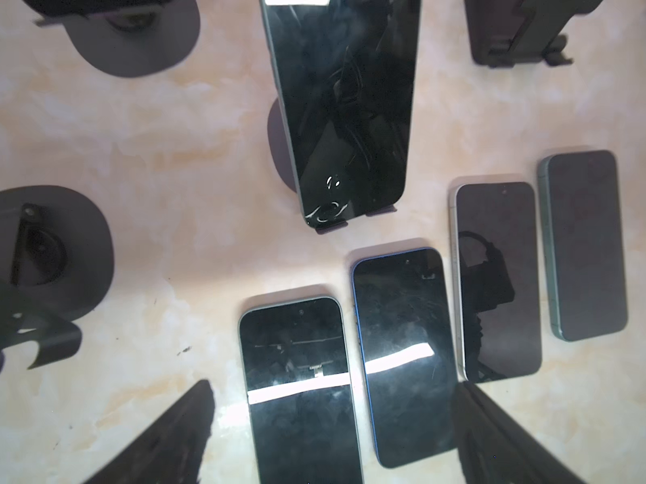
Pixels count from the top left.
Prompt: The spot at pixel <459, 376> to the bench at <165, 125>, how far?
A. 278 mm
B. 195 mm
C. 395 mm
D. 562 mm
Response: A

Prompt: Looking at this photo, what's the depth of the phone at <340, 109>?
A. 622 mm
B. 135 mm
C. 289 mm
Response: B

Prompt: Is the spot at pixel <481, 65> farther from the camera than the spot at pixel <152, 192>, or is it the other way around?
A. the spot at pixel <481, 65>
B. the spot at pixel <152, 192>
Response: A

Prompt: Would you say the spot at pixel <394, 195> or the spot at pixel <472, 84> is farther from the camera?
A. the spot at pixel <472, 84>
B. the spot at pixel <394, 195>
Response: A

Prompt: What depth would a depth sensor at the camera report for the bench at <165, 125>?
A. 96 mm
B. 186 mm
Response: B

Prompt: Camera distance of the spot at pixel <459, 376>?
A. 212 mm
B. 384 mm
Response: A

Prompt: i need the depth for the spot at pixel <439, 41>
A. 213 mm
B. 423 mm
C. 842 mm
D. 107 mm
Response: A

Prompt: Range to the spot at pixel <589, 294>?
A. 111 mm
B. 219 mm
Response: B

